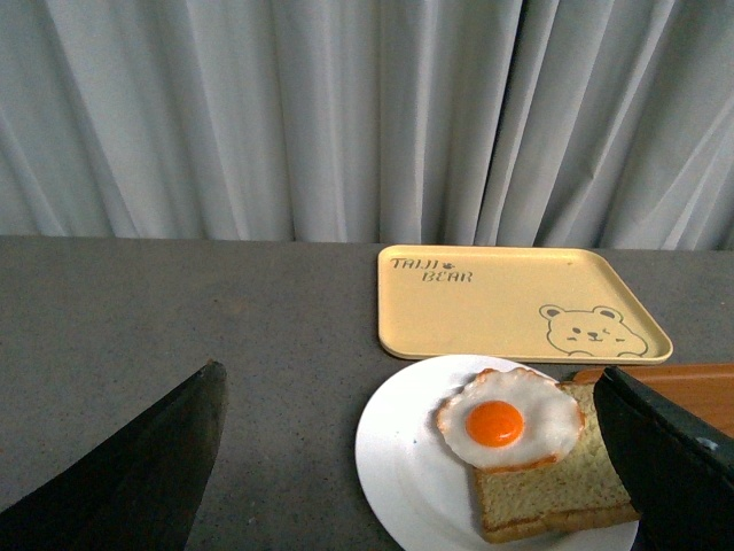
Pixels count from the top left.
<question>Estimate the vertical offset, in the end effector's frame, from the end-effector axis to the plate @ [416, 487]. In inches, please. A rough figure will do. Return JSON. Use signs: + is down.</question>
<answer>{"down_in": 9}</answer>
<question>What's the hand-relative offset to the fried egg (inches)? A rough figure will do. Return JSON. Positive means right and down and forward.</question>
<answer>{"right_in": 4, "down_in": 7, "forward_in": 6}</answer>
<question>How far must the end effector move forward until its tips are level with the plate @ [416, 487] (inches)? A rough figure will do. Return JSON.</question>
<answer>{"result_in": 6}</answer>
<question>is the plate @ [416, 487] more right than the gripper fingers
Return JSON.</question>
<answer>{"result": true}</answer>
